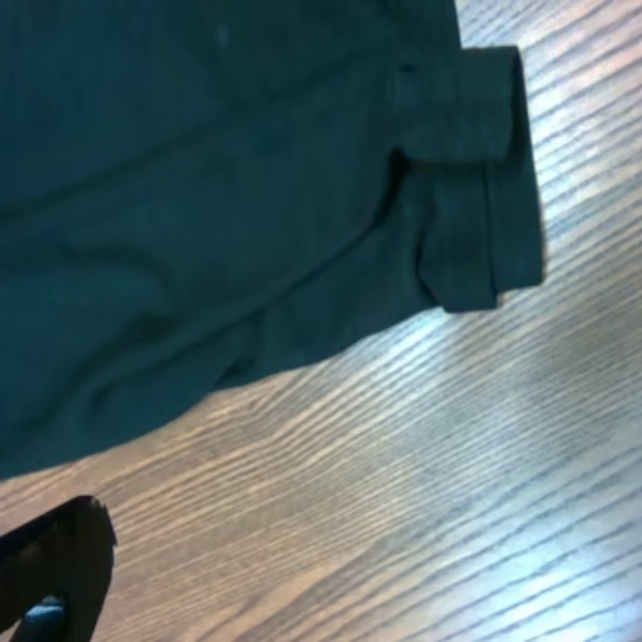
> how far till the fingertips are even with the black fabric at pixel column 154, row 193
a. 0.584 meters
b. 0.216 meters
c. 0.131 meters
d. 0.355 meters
b
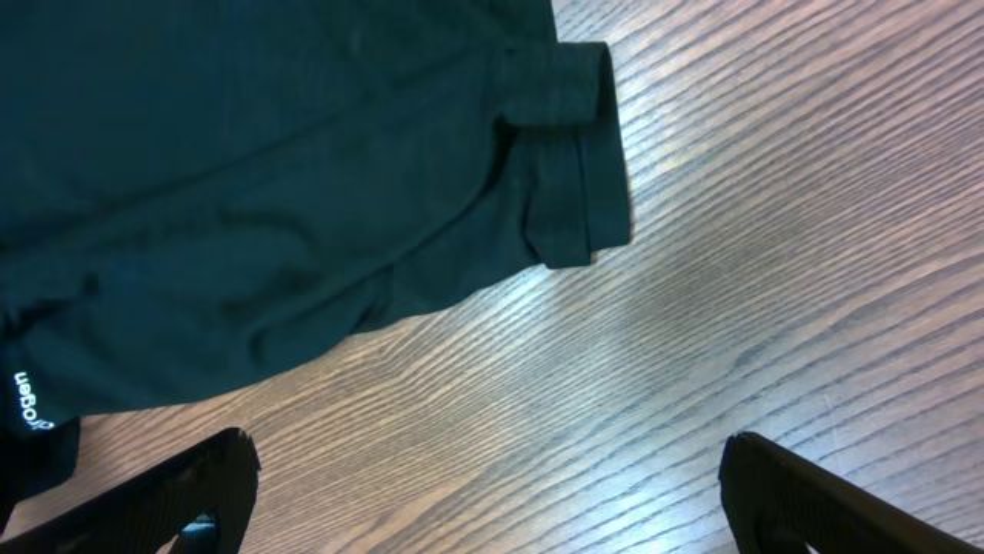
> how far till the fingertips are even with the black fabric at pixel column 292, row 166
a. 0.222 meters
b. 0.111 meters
a
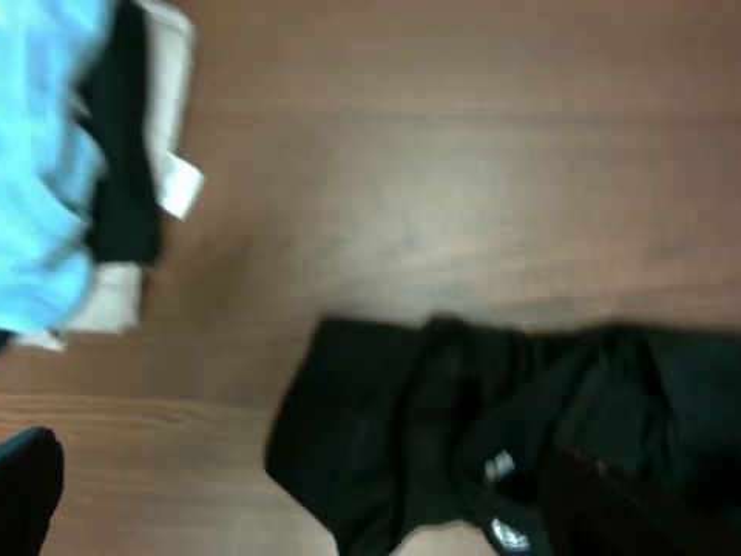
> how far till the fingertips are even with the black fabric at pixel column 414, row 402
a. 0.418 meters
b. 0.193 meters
b
